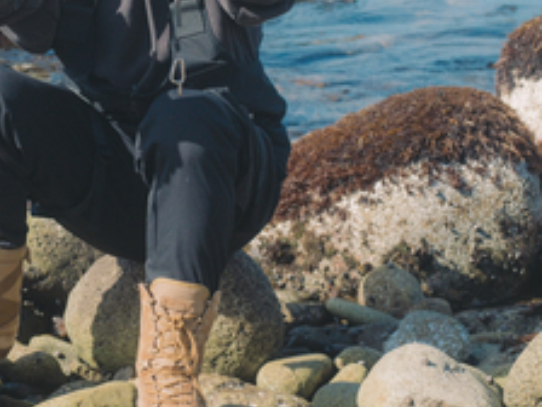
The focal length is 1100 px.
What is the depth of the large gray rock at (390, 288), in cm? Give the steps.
Opposite edges: (362, 278), (421, 299)
Actual size ≈ 33.9 cm
Apparent size = √((421 − 362)² + (299 − 278)²) = 63 px
Distance from the camera = focal length × actual size ÷ apparent size = 1100 × 33.9 ÷ 63 = 591.9 cm
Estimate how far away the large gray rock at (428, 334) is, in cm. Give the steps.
Opposite edges: (383, 343), (468, 352)
Actual size ≈ 36.7 cm
Apparent size = √((468 − 383)² + (352 − 343)²) = 85 px
Distance from the camera = focal length × actual size ÷ apparent size = 1100 × 36.7 ÷ 85 = 474.9 cm
